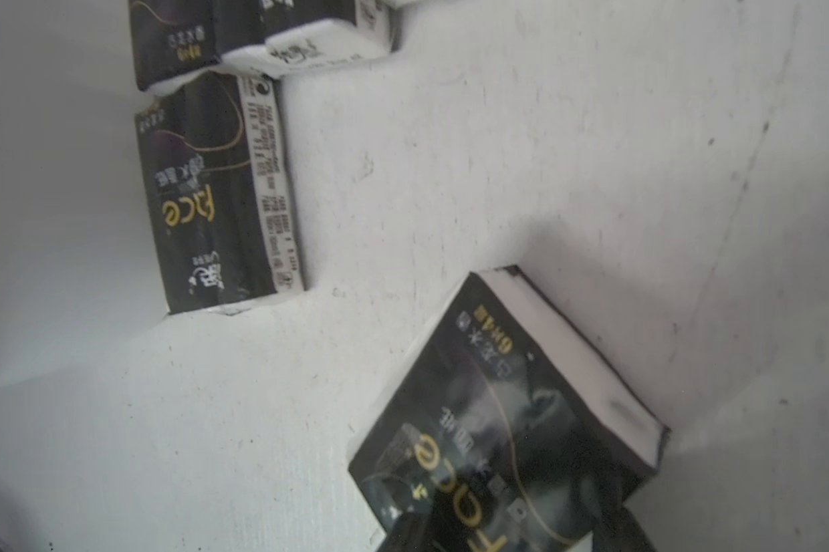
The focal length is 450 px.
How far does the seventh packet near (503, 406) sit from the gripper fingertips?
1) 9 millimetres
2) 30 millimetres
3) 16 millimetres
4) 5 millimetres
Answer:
2
